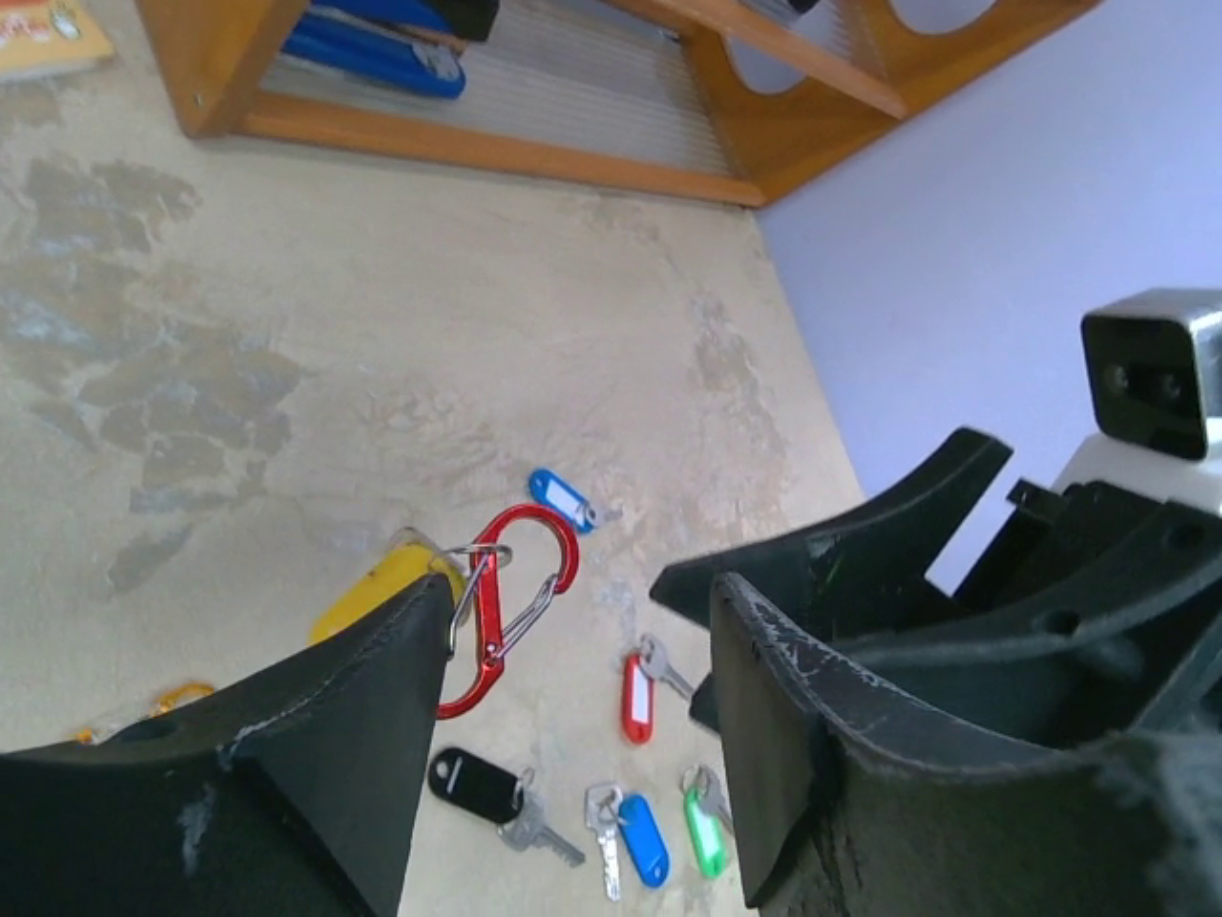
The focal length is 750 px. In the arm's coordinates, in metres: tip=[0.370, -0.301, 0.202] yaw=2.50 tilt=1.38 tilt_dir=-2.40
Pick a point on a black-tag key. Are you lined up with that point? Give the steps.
Black-tag key: at (468, 782)
Where the gripper would land if lowered straight down: (236, 702)
Error right in the picture ≈ 0.101 m
Error up in the picture ≈ -0.023 m
Picture right, in the arm's axes = (cos(yaw), sin(yaw)) = (cos(2.50), sin(2.50)) = (-0.801, 0.598)
Picture up, in the arm's axes = (-sin(yaw), cos(yaw)) = (-0.598, -0.801)
Move = error right × picture right + error up × picture up = 0.101 × (-0.801, 0.598) + (-0.023) × (-0.598, -0.801) = (-0.067, 0.079) m
Goal = tip + move = (0.370, -0.301) + (-0.067, 0.079) = (0.303, -0.222) m
Length of the move = √((-0.067)² + 0.079²) = 0.104 m
Lined up (within 0.02 m)? 0.104 ≥ 0.02, so no
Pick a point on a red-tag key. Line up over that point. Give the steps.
Red-tag key: at (638, 686)
Where the gripper would land if lowered straight down: (236, 702)
Error right in the picture ≈ 0.206 m
Error up in the picture ≈ 0.030 m
Picture right, in the arm's axes = (cos(yaw), sin(yaw)) = (cos(2.50), sin(2.50)) = (-0.801, 0.598)
Picture up, in the arm's axes = (-sin(yaw), cos(yaw)) = (-0.598, -0.801)
Move = error right × picture right + error up × picture up = 0.206 × (-0.801, 0.598) + 0.030 × (-0.598, -0.801) = (-0.183, 0.099) m
Goal = tip + move = (0.370, -0.301) + (-0.183, 0.099) = (0.187, -0.202) m
Length of the move = √((-0.183)² + 0.099²) = 0.208 m
Lined up before the move (within 0.02 m)? 0.208 ≥ 0.02, so no
